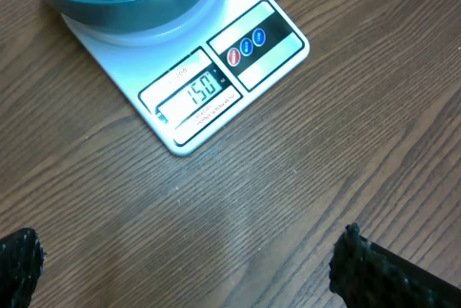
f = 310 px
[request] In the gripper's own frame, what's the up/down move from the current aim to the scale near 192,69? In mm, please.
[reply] Up by 11 millimeters
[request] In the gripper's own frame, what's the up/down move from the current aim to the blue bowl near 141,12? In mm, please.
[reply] Up by 57 millimeters
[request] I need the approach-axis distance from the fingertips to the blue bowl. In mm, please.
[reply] 136 millimeters
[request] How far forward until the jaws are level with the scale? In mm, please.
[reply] 182 millimeters
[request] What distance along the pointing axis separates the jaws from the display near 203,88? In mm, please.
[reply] 174 millimeters
